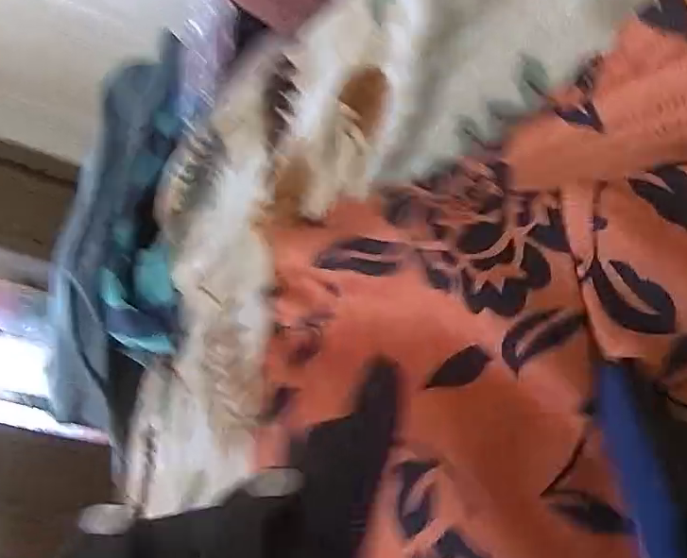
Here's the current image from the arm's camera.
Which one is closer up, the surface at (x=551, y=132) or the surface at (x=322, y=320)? The surface at (x=551, y=132)
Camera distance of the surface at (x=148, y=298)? 627 mm
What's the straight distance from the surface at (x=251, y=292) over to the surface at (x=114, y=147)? 403 mm
